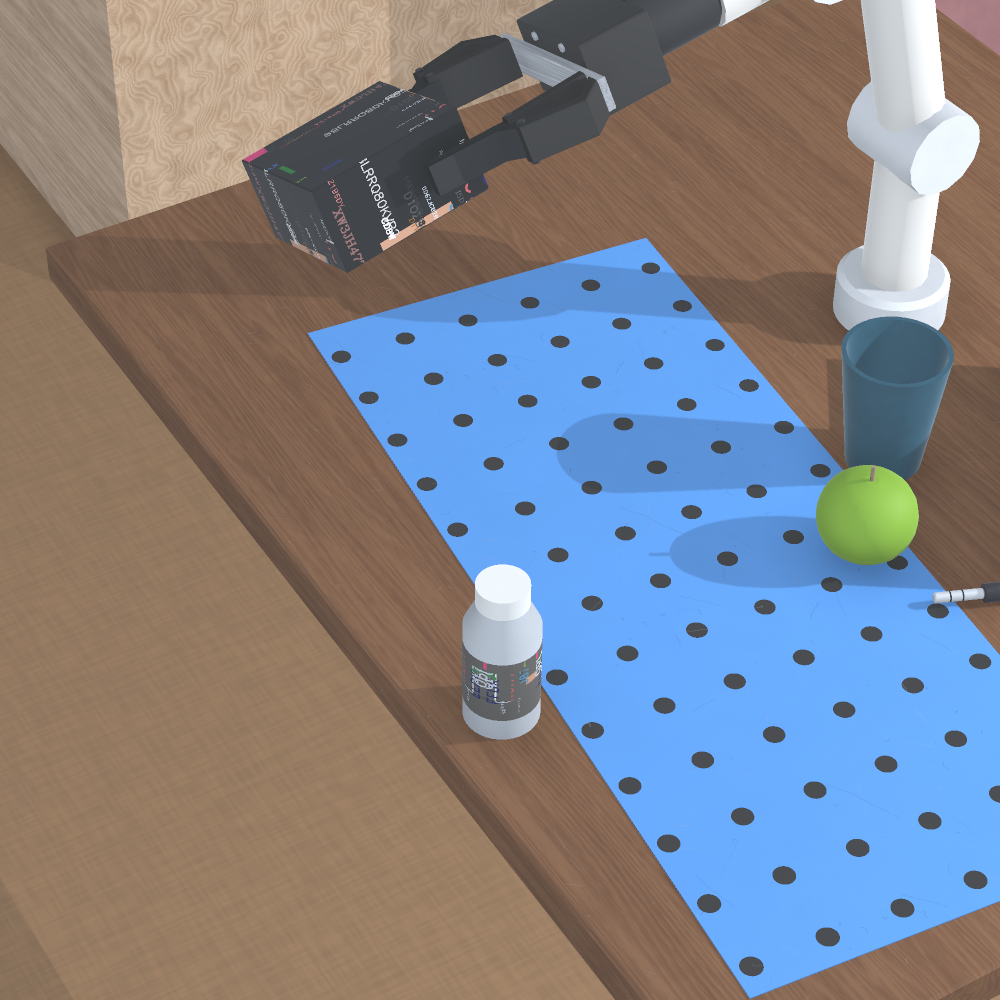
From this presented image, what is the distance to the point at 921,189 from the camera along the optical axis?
5.404ft

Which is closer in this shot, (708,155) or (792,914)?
(792,914)

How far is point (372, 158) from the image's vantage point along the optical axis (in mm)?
1362

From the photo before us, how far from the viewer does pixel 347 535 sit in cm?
159.4

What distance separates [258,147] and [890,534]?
157.8cm

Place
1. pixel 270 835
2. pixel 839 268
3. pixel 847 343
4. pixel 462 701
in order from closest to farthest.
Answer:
pixel 462 701 < pixel 847 343 < pixel 839 268 < pixel 270 835

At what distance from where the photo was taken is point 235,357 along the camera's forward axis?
171.7 cm

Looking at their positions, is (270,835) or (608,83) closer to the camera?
(608,83)

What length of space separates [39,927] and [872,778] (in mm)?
1144

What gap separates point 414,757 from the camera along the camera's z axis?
8.357 ft

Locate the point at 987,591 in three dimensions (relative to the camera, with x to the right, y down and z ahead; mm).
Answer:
(281, 53, 1548)

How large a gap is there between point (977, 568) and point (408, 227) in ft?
1.386

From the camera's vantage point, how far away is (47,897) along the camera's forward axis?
2418 millimetres

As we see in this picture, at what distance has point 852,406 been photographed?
1.602 metres

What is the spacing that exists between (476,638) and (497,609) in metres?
0.025

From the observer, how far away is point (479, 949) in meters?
2.379

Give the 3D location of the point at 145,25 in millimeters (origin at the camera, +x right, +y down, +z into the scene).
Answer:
(-371, -496, 2804)
